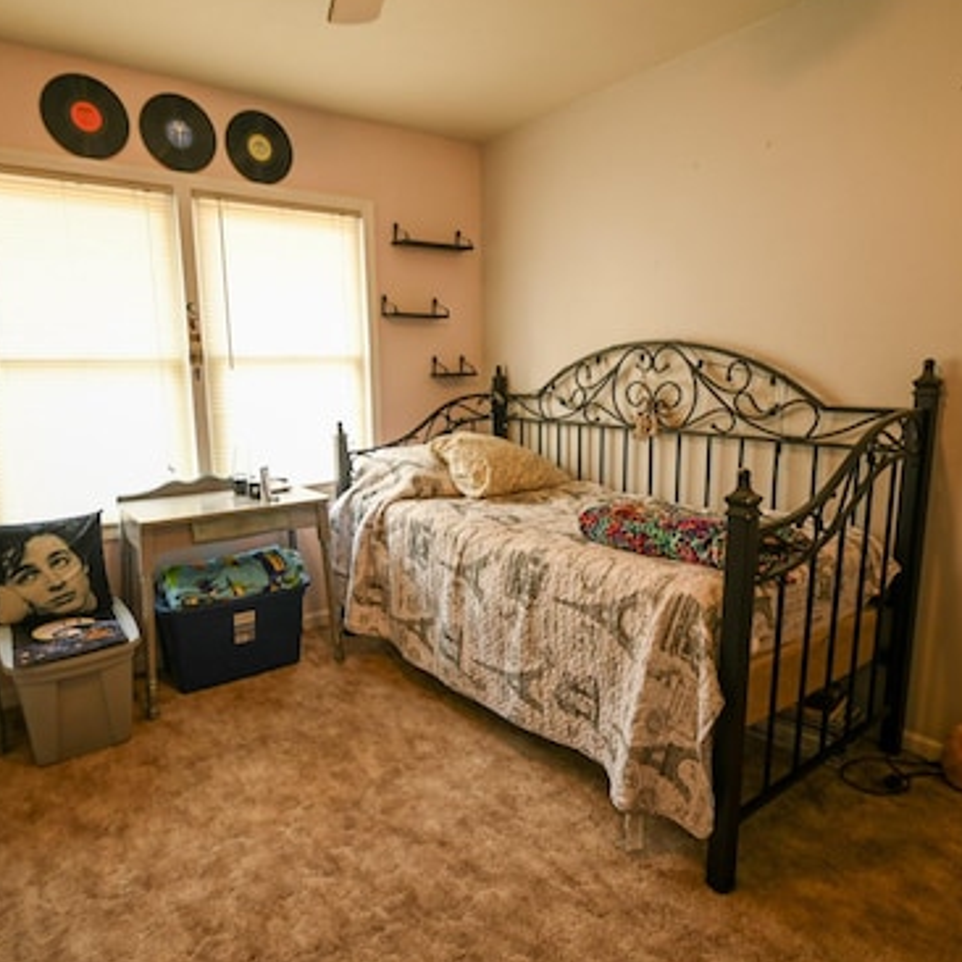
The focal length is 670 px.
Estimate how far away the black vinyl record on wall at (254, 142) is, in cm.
294.5
